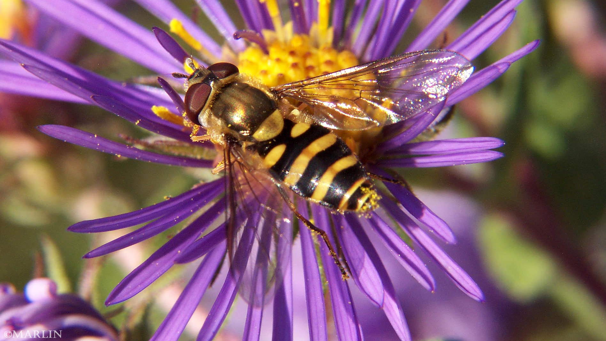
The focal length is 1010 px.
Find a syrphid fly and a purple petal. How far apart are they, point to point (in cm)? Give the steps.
Syrphid fly: pixel (307, 137), depth ≈ 5.0 cm
Purple petal: pixel (117, 147), depth ≈ 4.8 cm
Offset in the image plane ≈ 0.9 cm
Depth offset = 5.0 − 4.8 = 0.2 cm
Distance = √(offset in the image plane² + depth offset²) = √(0.9² + 0.2²) = 0.9 cm
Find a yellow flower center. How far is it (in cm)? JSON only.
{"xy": [291, 60], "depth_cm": 5.6}
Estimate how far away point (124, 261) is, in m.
0.063
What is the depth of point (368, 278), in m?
0.046
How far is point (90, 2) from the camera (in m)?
0.055
